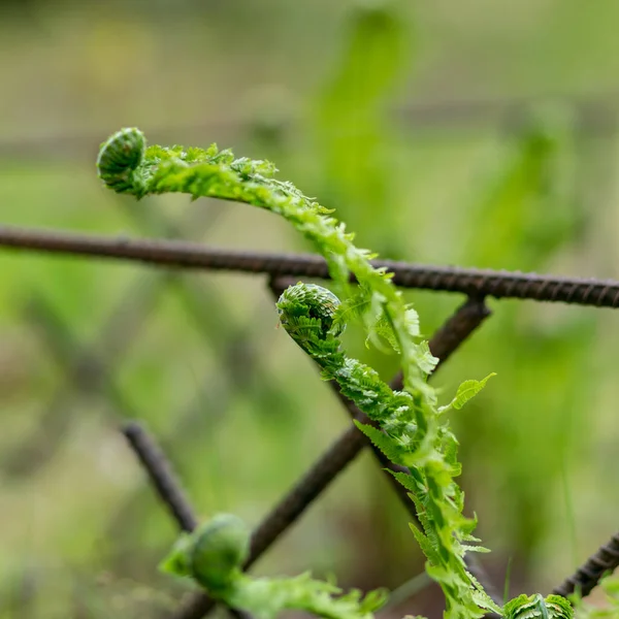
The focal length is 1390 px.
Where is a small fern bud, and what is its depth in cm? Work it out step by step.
Location: (219, 551)
Endpoints: (202, 585), (234, 516)
Size in the image = √((234 - 202)² + (585 - 516)²) = 76 px
Actual size ≈ 2.7 cm
Distance = focal length · actual size / size in the image = 1390 · 2.7 / 76 = 49.4 cm
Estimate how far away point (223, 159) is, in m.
0.53
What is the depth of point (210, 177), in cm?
51.5
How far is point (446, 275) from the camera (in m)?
0.72
